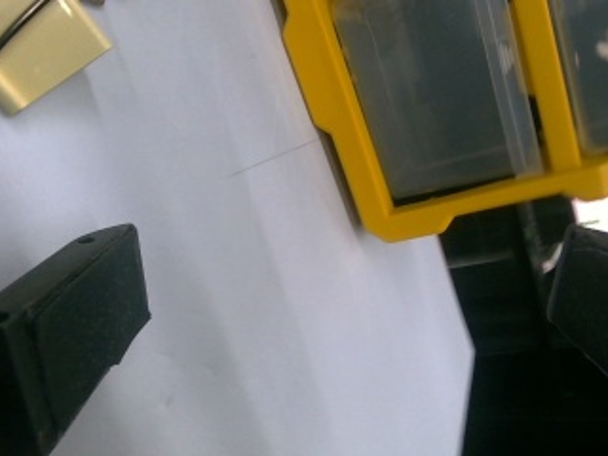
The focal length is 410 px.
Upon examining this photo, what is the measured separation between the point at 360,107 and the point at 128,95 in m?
0.13

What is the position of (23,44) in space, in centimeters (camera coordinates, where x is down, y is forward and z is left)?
(-4.0, 9.0, 6.0)

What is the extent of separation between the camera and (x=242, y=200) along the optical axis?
0.548ft

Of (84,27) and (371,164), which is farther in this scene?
(371,164)

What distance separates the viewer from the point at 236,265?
0.16 meters

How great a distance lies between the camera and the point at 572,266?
0.261ft

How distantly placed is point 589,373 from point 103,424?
126.4 cm

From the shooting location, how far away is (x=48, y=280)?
0.208 ft

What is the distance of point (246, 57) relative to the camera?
0.616 feet

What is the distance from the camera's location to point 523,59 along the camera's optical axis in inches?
7.23

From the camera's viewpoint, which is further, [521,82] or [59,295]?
[521,82]

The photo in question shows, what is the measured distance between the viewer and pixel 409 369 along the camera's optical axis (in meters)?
0.29

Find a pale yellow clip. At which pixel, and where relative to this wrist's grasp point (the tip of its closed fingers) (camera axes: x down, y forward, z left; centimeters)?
(25, 37), offset (-4.8, -2.3, 7.1)

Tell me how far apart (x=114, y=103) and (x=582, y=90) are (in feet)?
0.63

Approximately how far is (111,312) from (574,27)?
20.9cm

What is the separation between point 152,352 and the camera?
0.12 meters

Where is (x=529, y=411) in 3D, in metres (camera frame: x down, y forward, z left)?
(0.454, 1.004, -0.558)
